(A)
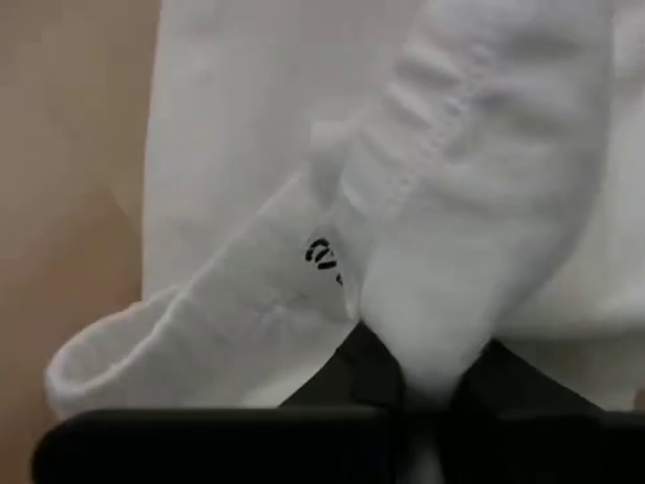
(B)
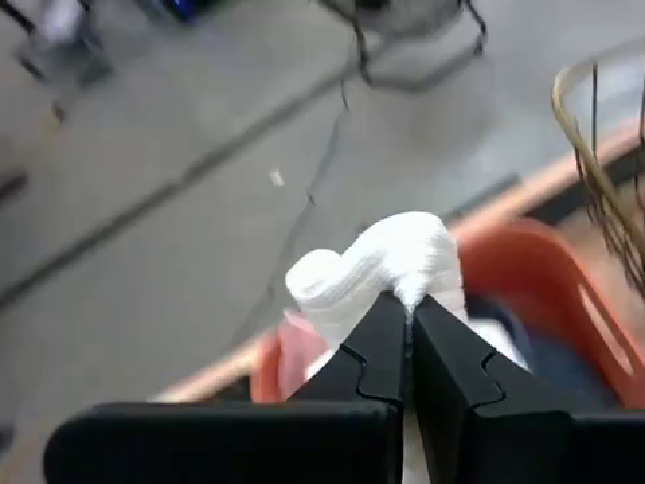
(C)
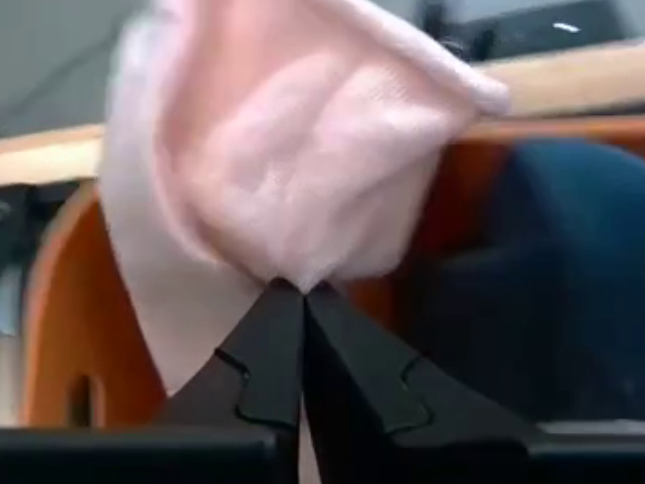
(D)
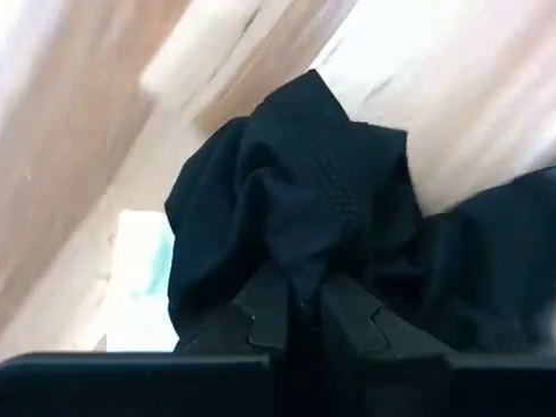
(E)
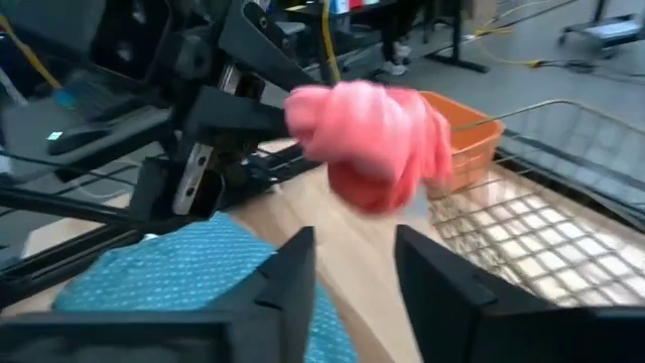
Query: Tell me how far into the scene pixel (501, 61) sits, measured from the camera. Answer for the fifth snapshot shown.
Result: 311.8 cm
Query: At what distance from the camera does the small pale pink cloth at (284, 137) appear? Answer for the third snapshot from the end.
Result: 10.6 cm
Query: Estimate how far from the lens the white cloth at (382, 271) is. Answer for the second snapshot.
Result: 10.2 cm
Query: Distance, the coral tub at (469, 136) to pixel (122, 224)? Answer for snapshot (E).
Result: 55.1 cm
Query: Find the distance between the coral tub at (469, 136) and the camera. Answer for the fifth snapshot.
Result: 52.2 cm
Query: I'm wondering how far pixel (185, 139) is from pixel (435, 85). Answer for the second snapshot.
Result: 118.3 cm
